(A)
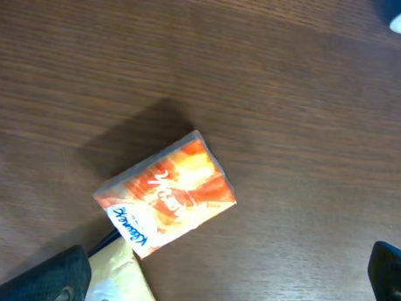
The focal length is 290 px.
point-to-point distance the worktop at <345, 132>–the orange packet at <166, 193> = 0.138 meters
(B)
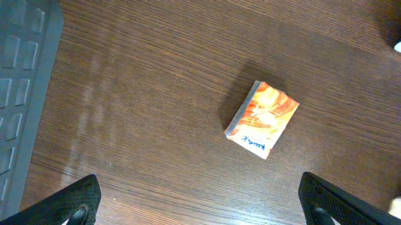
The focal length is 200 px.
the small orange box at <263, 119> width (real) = 0.053 meters
